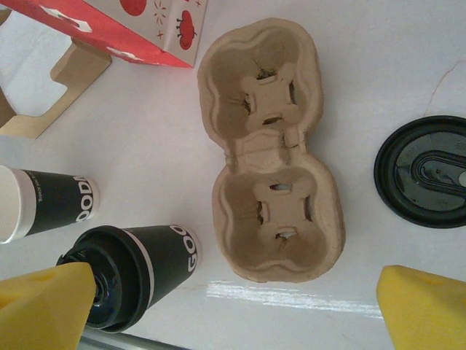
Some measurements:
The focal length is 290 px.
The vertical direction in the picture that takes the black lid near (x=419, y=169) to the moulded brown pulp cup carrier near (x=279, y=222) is down.
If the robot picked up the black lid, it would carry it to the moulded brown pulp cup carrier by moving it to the left in the frame.
